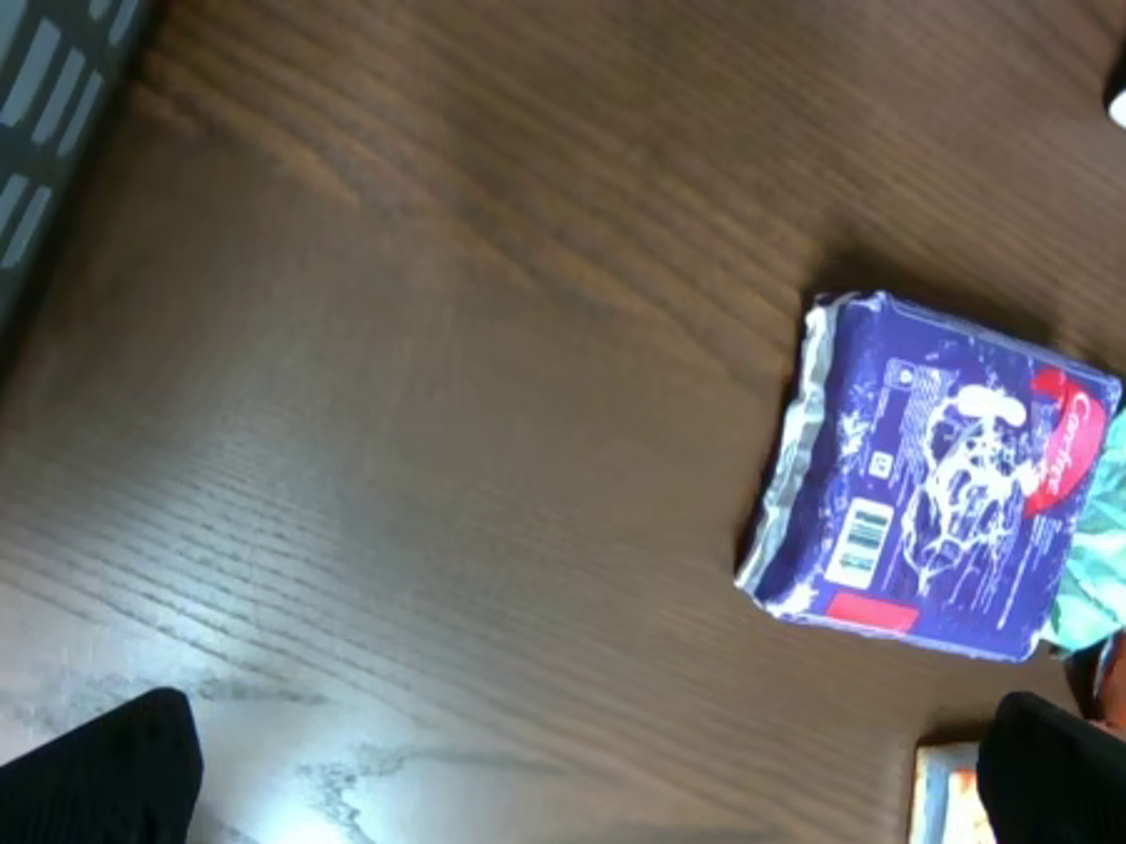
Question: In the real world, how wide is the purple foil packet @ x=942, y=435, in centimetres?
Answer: Just about 12 cm.

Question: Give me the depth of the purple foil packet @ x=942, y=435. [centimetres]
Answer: 30 cm from the camera.

